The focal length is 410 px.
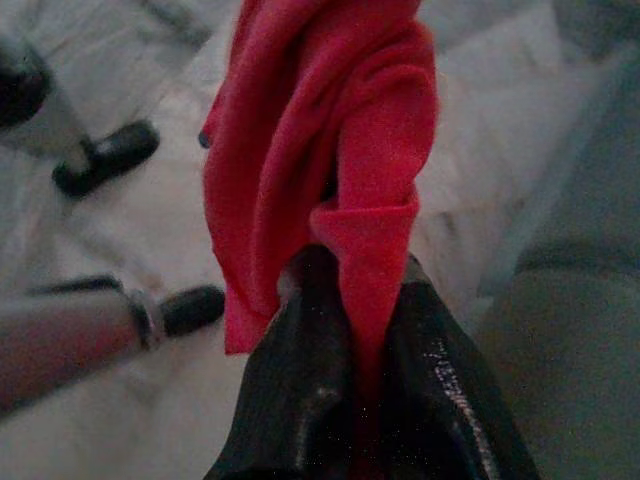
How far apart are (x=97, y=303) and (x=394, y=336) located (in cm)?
31.1

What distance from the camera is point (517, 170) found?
68.0 centimetres

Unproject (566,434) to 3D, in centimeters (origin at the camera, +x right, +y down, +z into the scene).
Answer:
(15.3, 12.2, 24.5)

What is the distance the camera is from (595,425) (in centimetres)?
24.4

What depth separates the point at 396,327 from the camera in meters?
0.06

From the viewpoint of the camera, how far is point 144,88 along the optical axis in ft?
2.12

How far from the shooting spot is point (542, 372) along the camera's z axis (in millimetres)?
271

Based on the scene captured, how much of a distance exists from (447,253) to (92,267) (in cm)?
55.3

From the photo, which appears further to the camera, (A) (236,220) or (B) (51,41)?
(B) (51,41)

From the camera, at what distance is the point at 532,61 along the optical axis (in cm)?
72.7

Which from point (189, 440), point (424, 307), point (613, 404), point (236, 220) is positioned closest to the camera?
point (424, 307)

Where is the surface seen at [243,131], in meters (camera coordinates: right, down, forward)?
(-0.018, -0.025, 0.096)

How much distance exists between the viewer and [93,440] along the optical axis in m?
0.57

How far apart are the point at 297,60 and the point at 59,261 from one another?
0.66 m

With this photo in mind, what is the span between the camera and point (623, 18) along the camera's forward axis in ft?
2.57

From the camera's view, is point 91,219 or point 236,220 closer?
point 236,220

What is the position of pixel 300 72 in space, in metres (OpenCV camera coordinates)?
(-0.004, -0.032, 0.079)

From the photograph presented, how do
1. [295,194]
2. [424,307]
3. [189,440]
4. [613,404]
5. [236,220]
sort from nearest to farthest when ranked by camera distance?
[424,307]
[295,194]
[236,220]
[613,404]
[189,440]

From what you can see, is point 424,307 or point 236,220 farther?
point 236,220

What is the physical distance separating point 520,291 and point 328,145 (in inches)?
11.74

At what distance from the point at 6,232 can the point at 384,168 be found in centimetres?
72.1

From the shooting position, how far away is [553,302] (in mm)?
292
